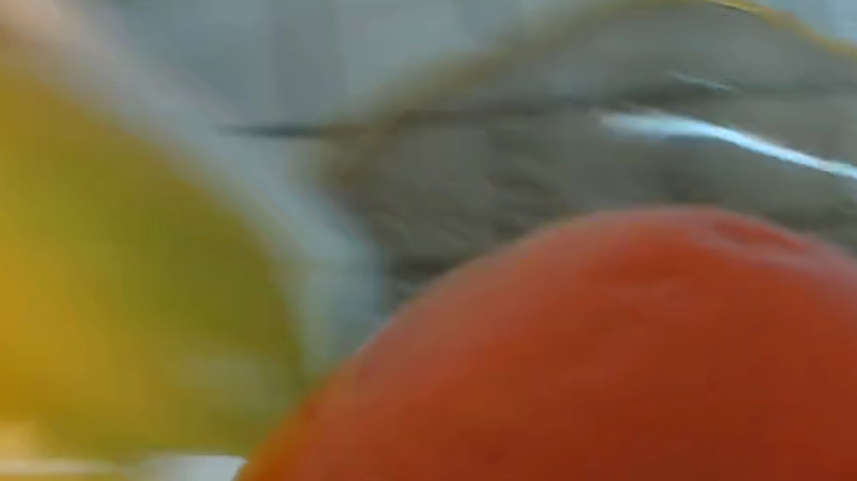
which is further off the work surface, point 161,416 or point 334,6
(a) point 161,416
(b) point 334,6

(a)

